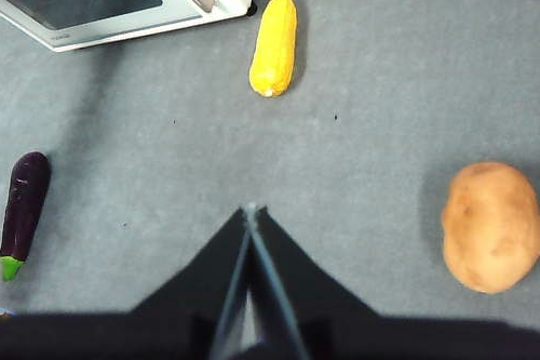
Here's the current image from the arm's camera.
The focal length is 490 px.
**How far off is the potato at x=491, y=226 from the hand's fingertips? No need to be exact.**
~25 centimeters.

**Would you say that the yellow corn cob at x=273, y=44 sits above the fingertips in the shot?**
Yes.

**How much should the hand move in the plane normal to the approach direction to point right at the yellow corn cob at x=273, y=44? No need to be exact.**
Right by 2 centimeters / down by 4 centimeters.

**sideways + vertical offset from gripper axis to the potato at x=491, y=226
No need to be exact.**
Right by 16 centimeters / down by 11 centimeters.

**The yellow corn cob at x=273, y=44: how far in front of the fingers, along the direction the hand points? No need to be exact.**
~41 centimeters.

